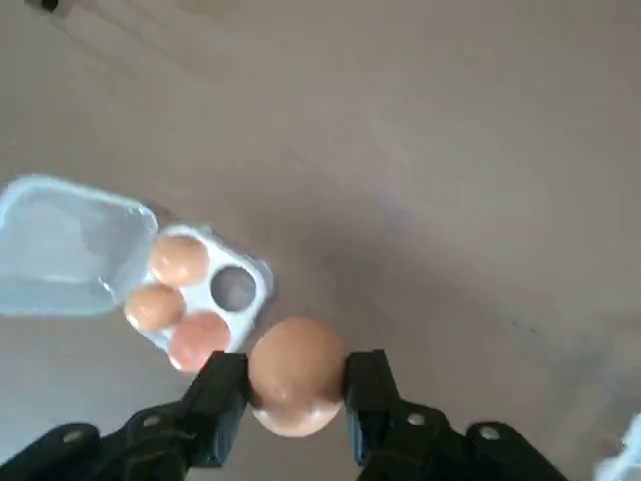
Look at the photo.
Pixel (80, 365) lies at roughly 38.3 cm from the camera.
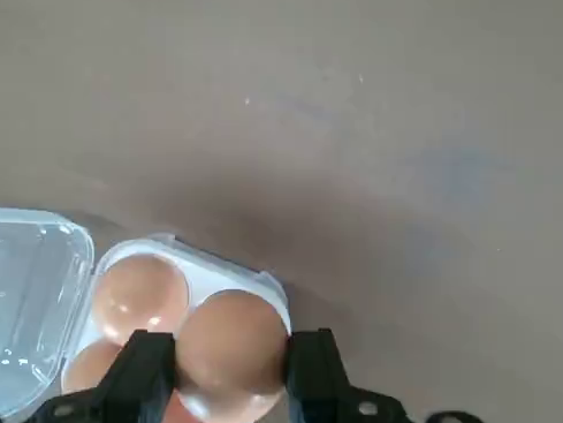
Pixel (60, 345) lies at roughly 22.3 cm from the camera.
